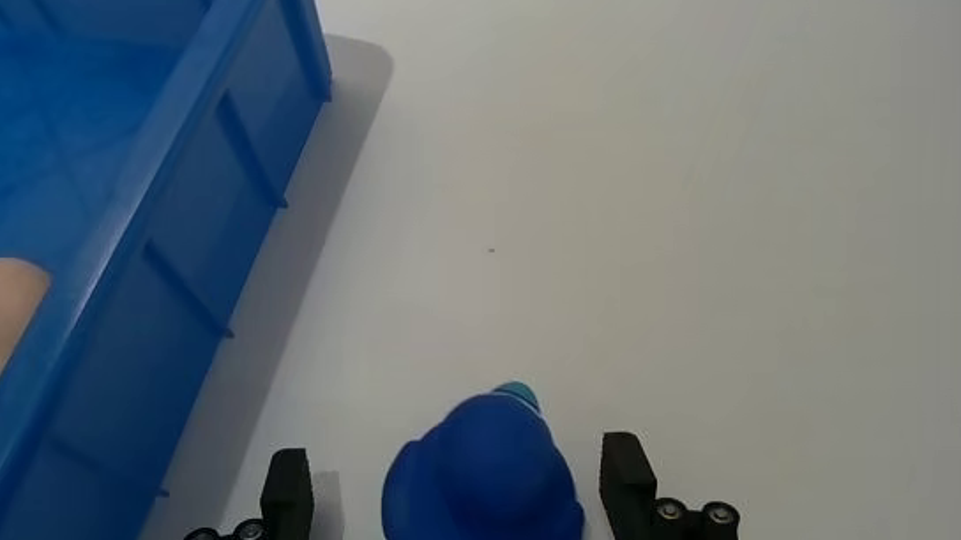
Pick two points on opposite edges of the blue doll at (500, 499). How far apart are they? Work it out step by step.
True span ≈ 4.4 cm
Opposite edges: (385, 538), (571, 476)
Apparent span = sqrt((571 - 385)^2 + (538 - 476)^2) = 196 px
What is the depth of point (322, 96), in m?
0.25
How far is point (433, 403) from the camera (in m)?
0.20
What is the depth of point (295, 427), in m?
0.20
